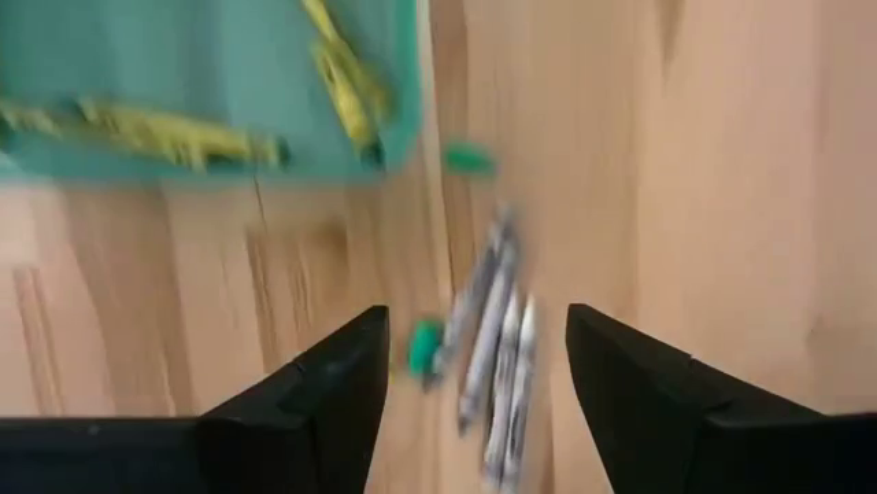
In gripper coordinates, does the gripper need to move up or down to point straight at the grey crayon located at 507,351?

Down

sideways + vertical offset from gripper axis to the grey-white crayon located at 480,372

Right by 0.8 centimeters, down by 6.7 centimeters

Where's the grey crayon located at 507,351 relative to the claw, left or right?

Right

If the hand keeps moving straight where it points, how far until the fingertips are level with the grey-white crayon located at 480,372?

7.6 centimeters

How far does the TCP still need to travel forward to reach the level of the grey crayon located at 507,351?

8.0 centimeters

